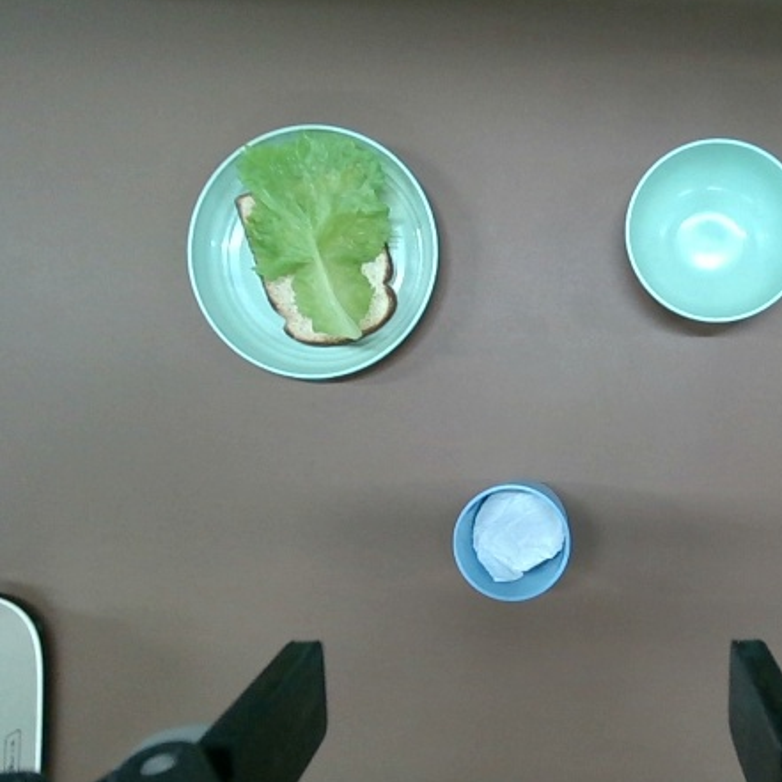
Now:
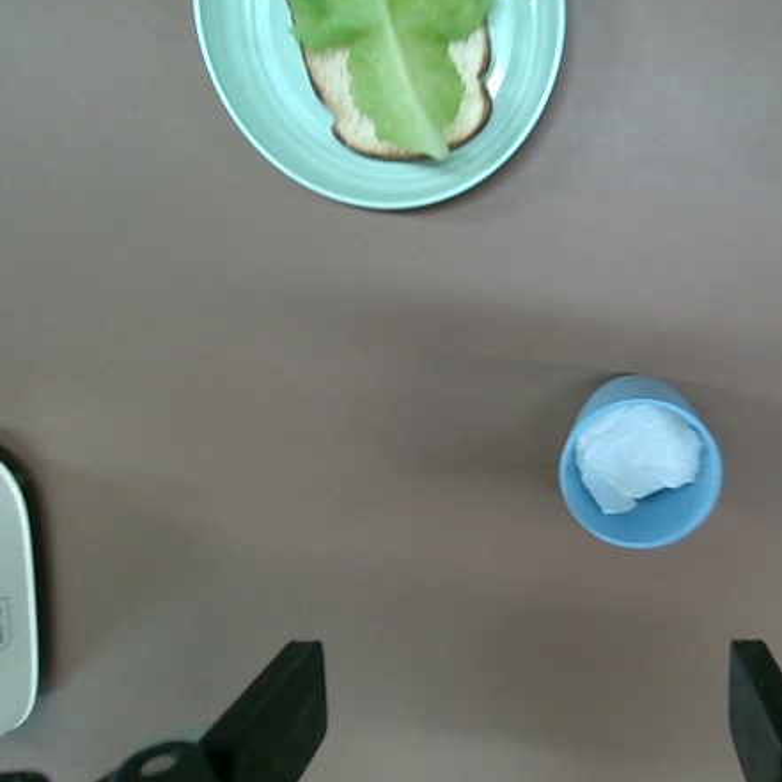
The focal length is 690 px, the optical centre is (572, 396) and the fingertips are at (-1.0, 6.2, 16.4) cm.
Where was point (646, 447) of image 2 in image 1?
[528, 530]
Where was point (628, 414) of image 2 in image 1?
[511, 505]
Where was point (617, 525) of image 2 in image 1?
[506, 588]
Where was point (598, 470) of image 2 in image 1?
[491, 550]
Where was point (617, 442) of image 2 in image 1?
[505, 528]
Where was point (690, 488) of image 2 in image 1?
[559, 555]
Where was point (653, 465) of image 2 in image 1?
[535, 543]
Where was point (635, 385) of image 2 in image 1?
[518, 487]
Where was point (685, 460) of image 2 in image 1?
[556, 535]
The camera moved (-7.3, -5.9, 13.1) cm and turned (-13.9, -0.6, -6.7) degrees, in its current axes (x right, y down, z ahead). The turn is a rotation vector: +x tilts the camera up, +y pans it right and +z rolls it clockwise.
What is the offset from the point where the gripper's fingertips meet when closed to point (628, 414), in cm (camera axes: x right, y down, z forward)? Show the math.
Match in image 1: (511, 505)
Lens distortion: small
Corrected for the turn = (511, 505) rotated by (13.9, 0.6, 6.7) degrees = (516, 330)
Parallax in x = 516 - 628 = -112 px
Pixels from centre = 516 - 572 = -56 px
Depth = (focal length · move right - pixels from centre · move ahead) / parallax = (690 · (-7.3) - (-56) · 13.1) / (-112) = (-5037 - (-733.6)) / (-112) = -4303.4 / (-112) = 38.4 cm
Right of the camera = (x - centre x) · depth / focal length = (628 - 572) · 38.4 / 690 = 3.1 cm
Down from the camera = (y - centre y) · depth / focal length = (414 - 396) · 38.4 / 690 = 1.0 cm
From the fingertips = (right, down, depth) - fingertips = (3.1, 1.0, 38.4) - (-1.0, 6.2, 16.4) = (4.1, -5.2, 22.0) cm
Between the fingers? no
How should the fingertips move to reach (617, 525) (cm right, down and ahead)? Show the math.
Match in image 1: (506, 588)
Lens distortion: small
Corrected for the turn = (506, 588) rotated by (13.9, 0.6, 6.7) degrees = (504, 408)
Parallax in y = 408 - 525 = -117 px
Pixels from centre = 408 - 396 = 12 px
Depth = (focal length · move down - pixels from centre · move ahead) / parallax = (690 · (-5.9) - 12 · 13.1) / (-117) = (-4071 - 157.2) / (-117) = -4228.2 / (-117) = 36.1 cm
Right of the camera = (x - centre x) · depth / focal length = (617 - 572) · 36.1 / 690 = 2.4 cm
Down from the camera = (y - centre y) · depth / focal length = (525 - 396) · 36.1 / 690 = 6.7 cm
From the fingertips = (right, down, depth) - fingertips = (2.4, 6.7, 36.1) - (-1.0, 6.2, 16.4) = (3.4, 0.5, 19.7) cm
Between the fingers? no
